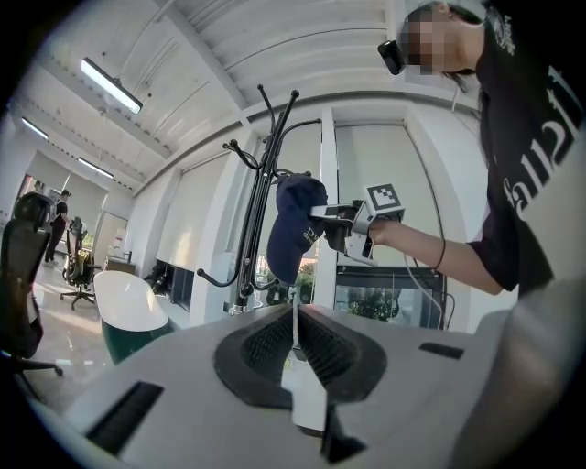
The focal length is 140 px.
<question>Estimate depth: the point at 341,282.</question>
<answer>90.3 centimeters</answer>
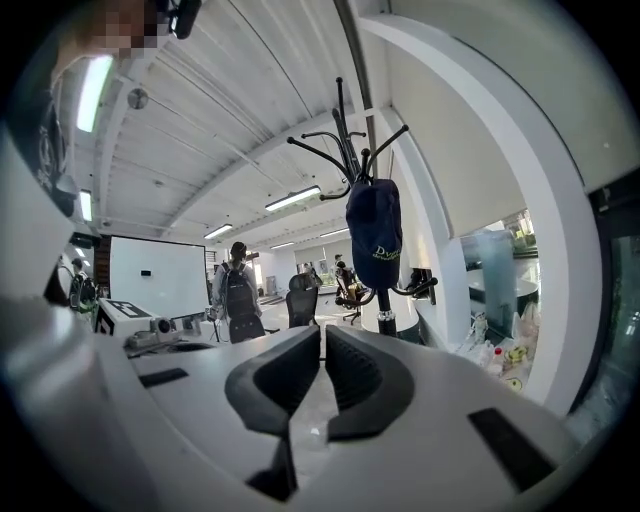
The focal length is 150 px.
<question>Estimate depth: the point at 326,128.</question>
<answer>149.1 centimeters</answer>
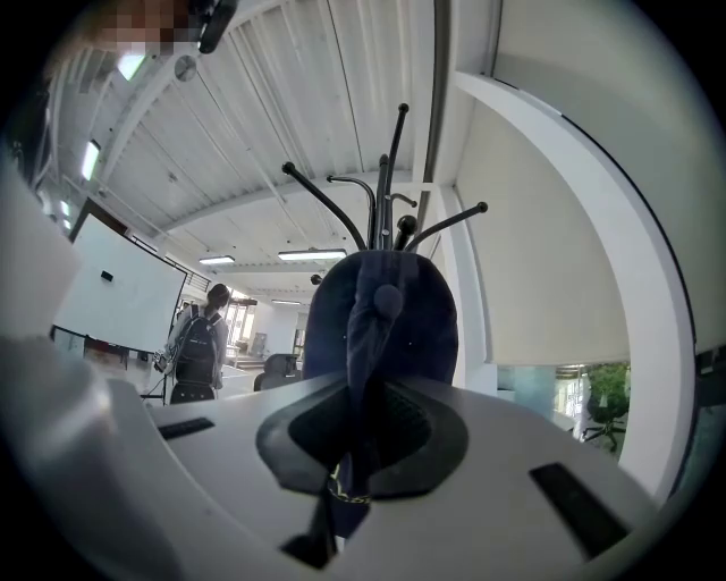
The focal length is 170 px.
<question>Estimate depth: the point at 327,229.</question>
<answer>255.8 centimeters</answer>
